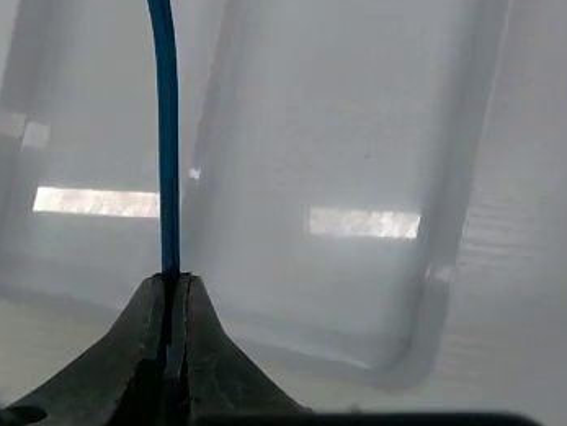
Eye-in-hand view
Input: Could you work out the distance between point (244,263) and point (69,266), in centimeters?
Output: 7.6 centimeters
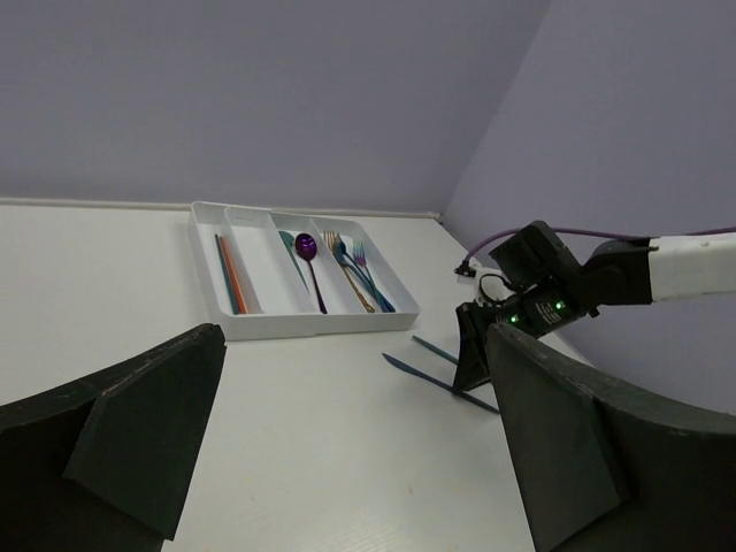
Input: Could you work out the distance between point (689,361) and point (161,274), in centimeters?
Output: 85.8 centimeters
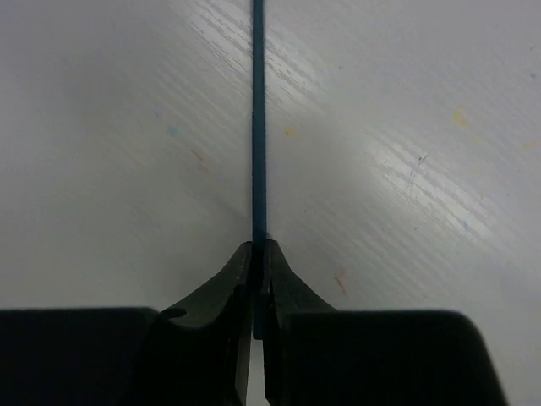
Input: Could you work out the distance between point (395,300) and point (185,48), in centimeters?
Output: 14.5 centimeters
